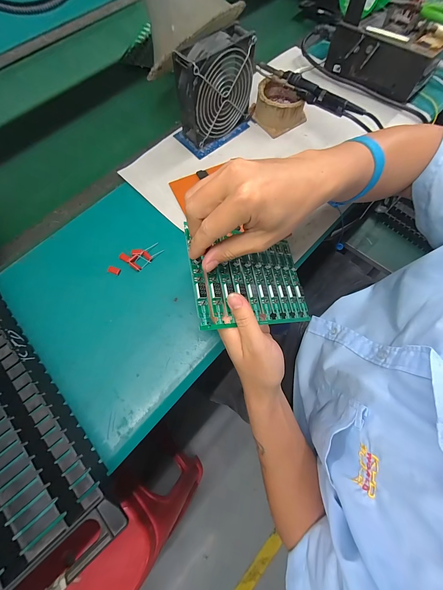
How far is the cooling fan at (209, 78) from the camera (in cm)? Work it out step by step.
Endpoints: (214, 32), (214, 140)
Physical size: about 17.1 cm
Apparent size = 140 - 32 = 108 px
Focal length: about 240 px
Distance from the camera = focal length * physical size / apparent size = 240 * 17.1 / 108 = 38.0 cm
